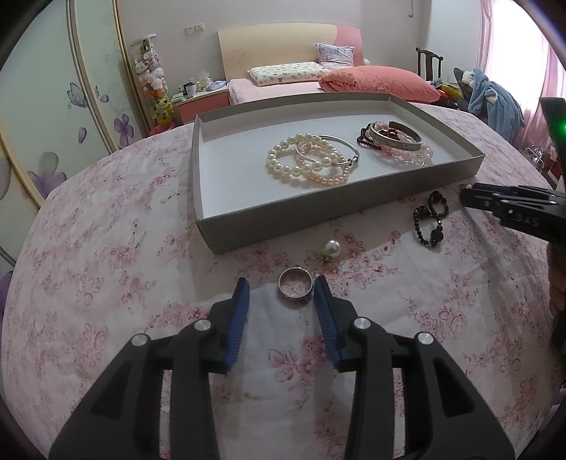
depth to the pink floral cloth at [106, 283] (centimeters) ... 13
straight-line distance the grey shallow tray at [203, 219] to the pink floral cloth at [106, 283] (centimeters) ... 11
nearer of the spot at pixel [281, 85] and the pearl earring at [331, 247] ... pearl earring at [331, 247]
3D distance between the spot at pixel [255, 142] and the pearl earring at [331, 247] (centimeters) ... 17
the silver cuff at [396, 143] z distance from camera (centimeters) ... 19
